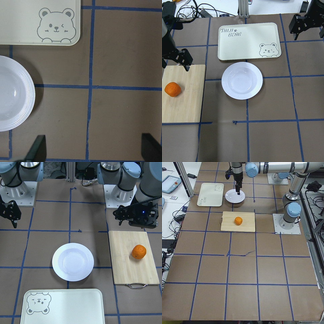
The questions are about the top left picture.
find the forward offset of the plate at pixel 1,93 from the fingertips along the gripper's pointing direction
320 millimetres
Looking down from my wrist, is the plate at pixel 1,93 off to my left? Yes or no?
Yes
